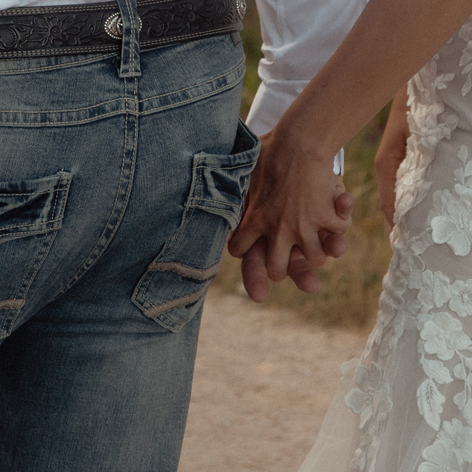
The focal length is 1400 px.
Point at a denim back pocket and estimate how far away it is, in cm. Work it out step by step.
Location: (199, 235)
Edges: (158, 322), (248, 131)
Apparent size = √((248 − 158)² + (322 − 131)²) = 211 px
Physical size ≈ 16.9 cm
Distance = focal length × physical size ÷ apparent size = 1400 × 16.9 ÷ 211 = 112.1 cm
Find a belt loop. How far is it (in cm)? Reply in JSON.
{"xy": [129, 39], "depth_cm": 105.4}
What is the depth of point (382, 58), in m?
1.23
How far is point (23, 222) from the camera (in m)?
1.02
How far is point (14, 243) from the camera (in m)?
1.02
